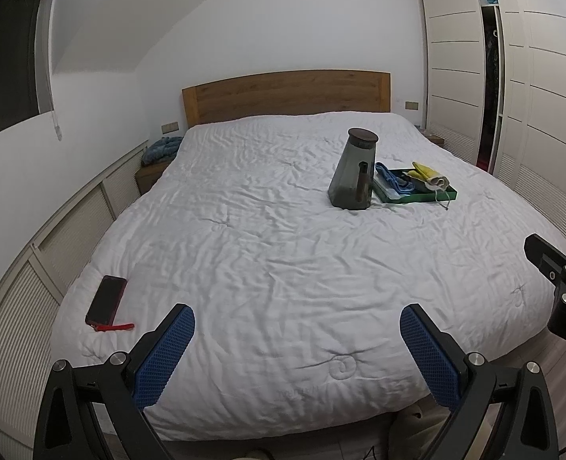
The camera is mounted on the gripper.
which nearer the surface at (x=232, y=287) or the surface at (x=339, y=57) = surface at (x=232, y=287)
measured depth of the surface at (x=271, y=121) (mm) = 1610
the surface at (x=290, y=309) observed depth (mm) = 436
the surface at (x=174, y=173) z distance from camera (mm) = 1134
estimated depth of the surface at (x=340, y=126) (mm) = 1539
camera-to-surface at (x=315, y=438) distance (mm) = 643
